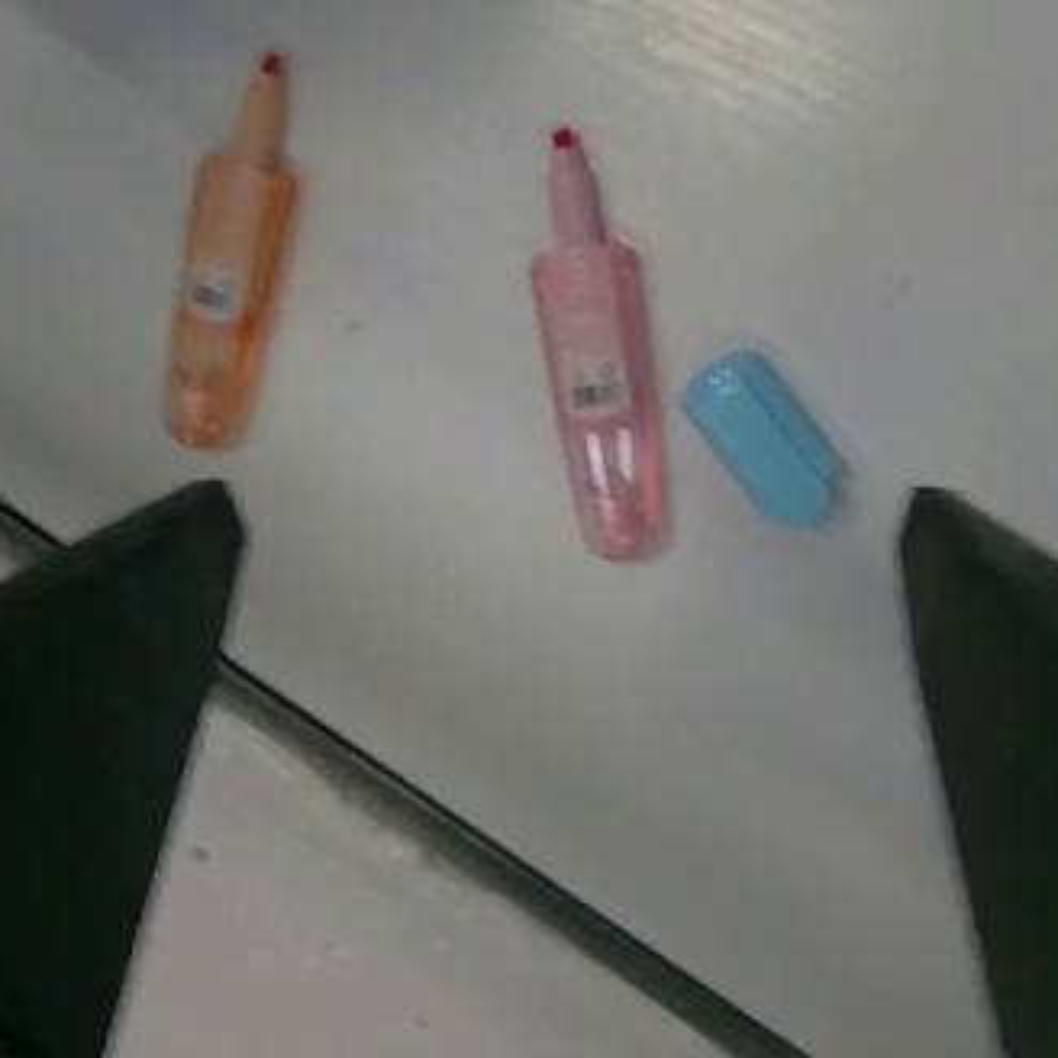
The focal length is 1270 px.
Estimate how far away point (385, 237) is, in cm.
35.0
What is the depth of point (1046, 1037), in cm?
10.0
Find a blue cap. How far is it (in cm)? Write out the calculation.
Location: (737, 401)
Endpoints: (710, 365), (824, 517)
Size in the image = √((824 - 710)² + (517 - 365)²) = 190 px
Physical size ≈ 4.7 cm
Distance = focal length × physical size / size in the image = 1270 × 4.7 / 190 = 31.4 cm
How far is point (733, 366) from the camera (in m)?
0.322
